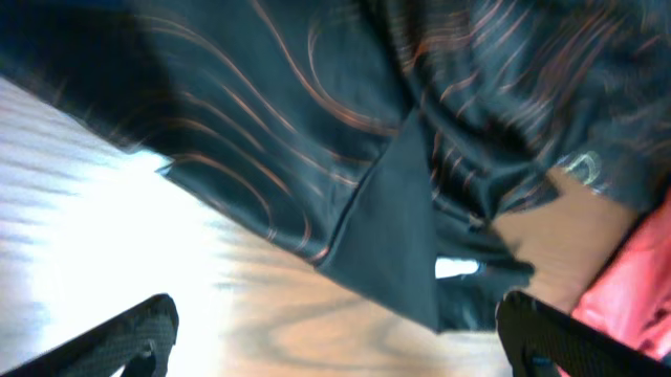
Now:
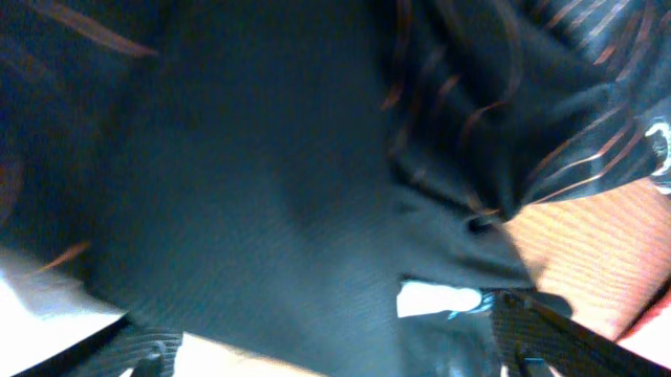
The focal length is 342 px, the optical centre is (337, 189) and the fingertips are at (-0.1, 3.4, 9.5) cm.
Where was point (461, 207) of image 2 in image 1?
[466, 219]
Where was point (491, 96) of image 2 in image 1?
[475, 166]
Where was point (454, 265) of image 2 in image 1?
[464, 248]
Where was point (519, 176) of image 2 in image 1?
[493, 203]
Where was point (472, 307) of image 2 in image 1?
[473, 271]
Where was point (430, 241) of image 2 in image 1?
[451, 236]
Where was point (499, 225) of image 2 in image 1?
[486, 226]
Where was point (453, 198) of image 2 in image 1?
[461, 215]
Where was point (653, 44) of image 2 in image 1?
[562, 131]
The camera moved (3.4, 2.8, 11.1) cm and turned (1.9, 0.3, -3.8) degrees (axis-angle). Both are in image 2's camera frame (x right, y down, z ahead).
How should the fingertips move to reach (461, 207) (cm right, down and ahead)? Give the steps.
Match in image 1: (466, 219)
Lens distortion: small
Corrected for the turn = (466, 219) rotated by (-1.9, -0.3, 3.8) degrees = (462, 239)
Disparity in y = 239 - 207 = 32 px
Pixels from centre = 239 - 189 = 50 px
Depth = (focal length * move down - pixels from centre * move ahead) / disparity = (342 * 2.8 - 50 * 11.1) / 32 = (957.6 - 555) / 32 = 402.6 / 32 = 12.6 cm
Right of the camera = (x - centre x) * depth / focal length = (461 - 337) * 12.6 / 342 = 4.6 cm
Down from the camera = (y - centre y) * depth / focal length = (207 - 189) * 12.6 / 342 = 0.7 cm
Offset = (right, down, depth) - fingertips = (4.6, 0.7, 12.6) - (-0.1, 3.4, 9.5) = (4.7, -2.7, 3.1) cm
If I closed now, would that point be between the fingertips? no
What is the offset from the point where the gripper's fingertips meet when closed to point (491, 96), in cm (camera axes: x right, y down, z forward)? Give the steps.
Match in image 1: (475, 166)
Lens distortion: small
Corrected for the turn = (475, 166) rotated by (-1.9, -0.3, 3.8) degrees = (474, 186)
Disparity in y = 186 - 96 = 90 px
Pixels from centre = 186 - 189 = -3 px
Depth = (focal length * move down - pixels from centre * move ahead) / disparity = (342 * 2.8 - (-3) * 11.1) / 90 = (957.6 - (-33.3)) / 90 = 990.9 / 90 = 11.0 cm
Right of the camera = (x - centre x) * depth / focal length = (491 - 337) * 11.0 / 342 = 5.0 cm
Down from the camera = (y - centre y) * depth / focal length = (96 - 189) * 11.0 / 342 = -3.0 cm
Offset = (right, down, depth) - fingertips = (5.0, -3.0, 11.0) - (-0.1, 3.4, 9.5) = (5.1, -6.4, 1.5) cm
If I closed now, would that point be between the fingertips? no
